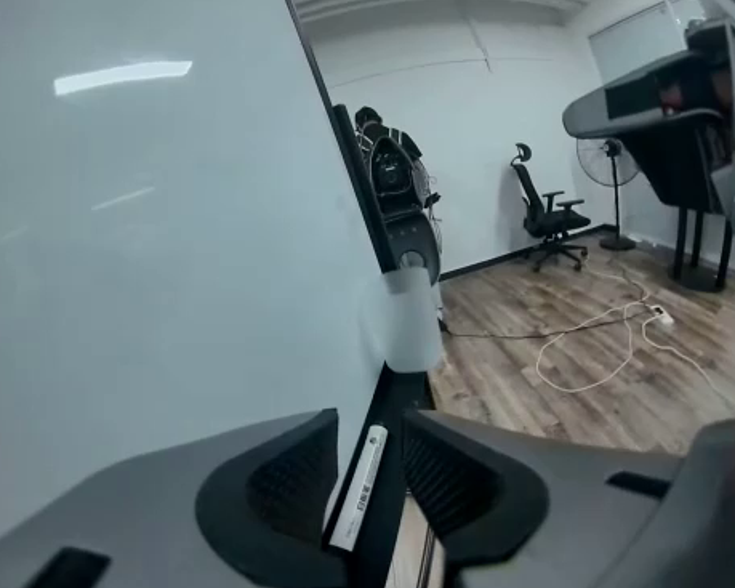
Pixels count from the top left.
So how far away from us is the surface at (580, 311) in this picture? 1.392 m
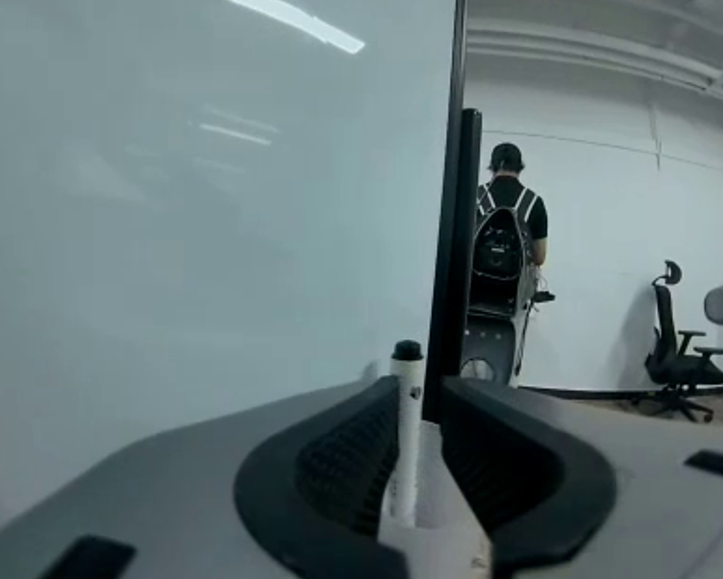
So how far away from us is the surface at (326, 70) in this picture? 0.091 m
